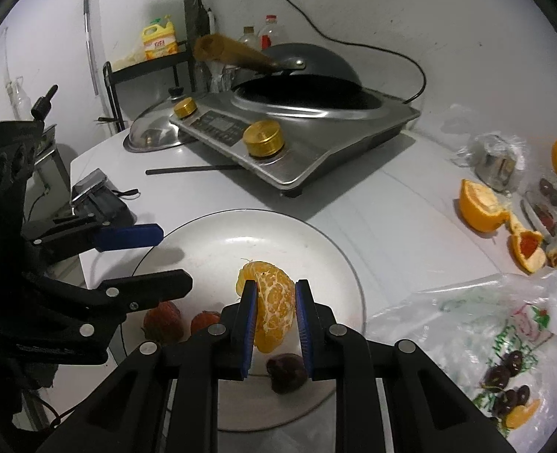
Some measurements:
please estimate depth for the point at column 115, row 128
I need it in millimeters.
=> 954 mm
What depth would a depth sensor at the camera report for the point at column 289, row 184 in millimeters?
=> 198 mm
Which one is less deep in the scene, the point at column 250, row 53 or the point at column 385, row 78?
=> The point at column 250, row 53
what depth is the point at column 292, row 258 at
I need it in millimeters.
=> 203 mm
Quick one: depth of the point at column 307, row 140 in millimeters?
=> 225 mm
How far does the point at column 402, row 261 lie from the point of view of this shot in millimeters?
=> 211 mm
